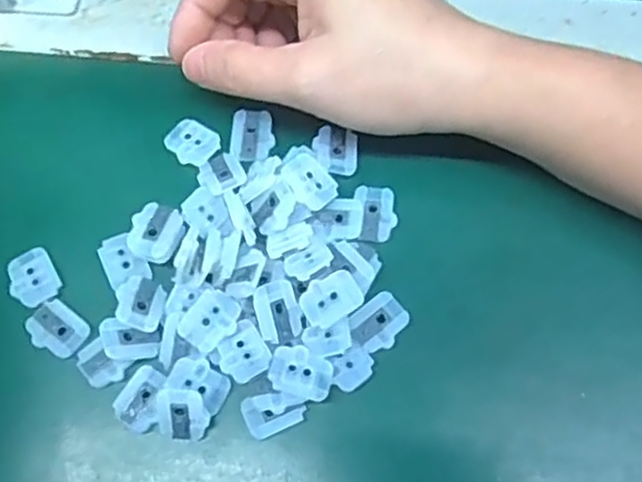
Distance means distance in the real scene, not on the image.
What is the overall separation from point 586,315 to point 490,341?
0.038 meters

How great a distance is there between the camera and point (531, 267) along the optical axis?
27.1 cm

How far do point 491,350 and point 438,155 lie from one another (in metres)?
0.079

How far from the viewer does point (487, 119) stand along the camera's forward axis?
0.246 m

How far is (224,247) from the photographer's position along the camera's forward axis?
26.2cm

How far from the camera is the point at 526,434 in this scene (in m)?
0.252

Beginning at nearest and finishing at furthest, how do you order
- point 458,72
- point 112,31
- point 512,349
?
point 458,72
point 512,349
point 112,31

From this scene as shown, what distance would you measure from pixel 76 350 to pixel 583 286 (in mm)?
190

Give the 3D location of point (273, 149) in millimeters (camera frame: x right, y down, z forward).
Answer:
(-19, -37, 288)

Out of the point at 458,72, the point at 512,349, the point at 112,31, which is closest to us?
the point at 458,72

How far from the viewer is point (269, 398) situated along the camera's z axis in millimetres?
247

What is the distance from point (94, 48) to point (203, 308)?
13.1cm

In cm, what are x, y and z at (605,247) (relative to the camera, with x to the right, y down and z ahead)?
(10.8, 0.2, 27.0)

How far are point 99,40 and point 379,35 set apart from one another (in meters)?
0.136

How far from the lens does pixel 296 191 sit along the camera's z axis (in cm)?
26.9

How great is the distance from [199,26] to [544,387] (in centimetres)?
18.5

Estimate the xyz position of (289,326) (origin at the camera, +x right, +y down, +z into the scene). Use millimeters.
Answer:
(-11, 31, 256)

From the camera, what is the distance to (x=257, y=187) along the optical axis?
27.1cm

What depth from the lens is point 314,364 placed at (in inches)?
9.87

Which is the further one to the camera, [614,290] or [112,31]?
[112,31]

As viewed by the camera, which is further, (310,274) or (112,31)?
(112,31)

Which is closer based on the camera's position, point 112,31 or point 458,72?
point 458,72

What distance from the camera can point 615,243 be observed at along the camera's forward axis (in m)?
0.270
